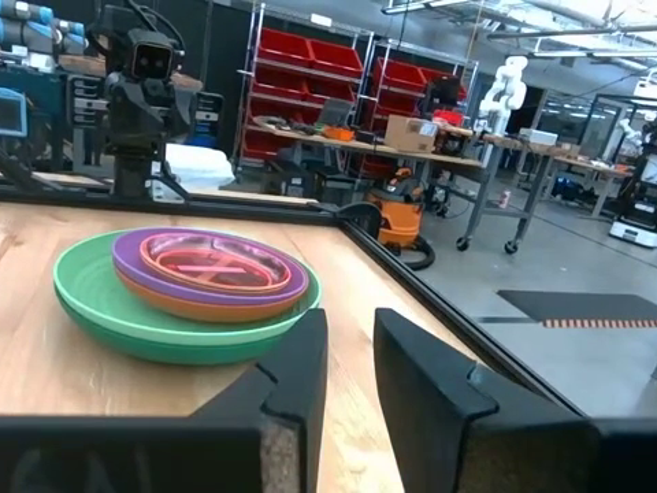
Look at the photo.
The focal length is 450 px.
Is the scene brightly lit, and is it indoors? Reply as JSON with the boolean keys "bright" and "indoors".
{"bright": true, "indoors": true}
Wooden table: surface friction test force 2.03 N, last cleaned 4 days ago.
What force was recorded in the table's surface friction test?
2.03 N
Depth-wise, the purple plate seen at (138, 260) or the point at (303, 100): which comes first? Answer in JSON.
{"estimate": "purple plate seen at (138, 260)"}
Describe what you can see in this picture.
A stack of colourful plates sits on a light wooden table in front of a dark gripper, with a workshop of red bins, workbenches and robot arms behind.
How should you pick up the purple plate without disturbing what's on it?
Grip its rim gently and keep it level.
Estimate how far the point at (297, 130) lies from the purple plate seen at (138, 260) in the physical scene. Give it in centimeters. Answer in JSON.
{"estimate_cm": 321}
